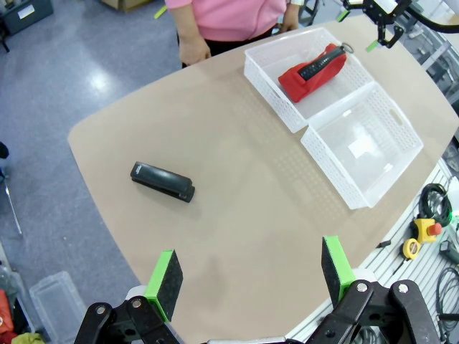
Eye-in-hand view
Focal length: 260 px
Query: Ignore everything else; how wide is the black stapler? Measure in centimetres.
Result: 3.8
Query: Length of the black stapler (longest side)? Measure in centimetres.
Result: 11.9
